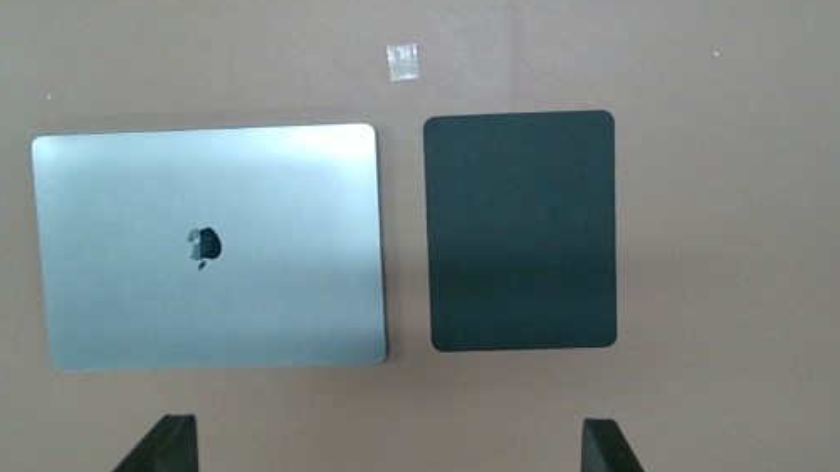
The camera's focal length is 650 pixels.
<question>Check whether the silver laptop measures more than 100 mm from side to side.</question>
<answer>Yes</answer>
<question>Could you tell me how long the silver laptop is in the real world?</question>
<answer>About 305 mm</answer>
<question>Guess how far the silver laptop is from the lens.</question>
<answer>About 568 mm</answer>
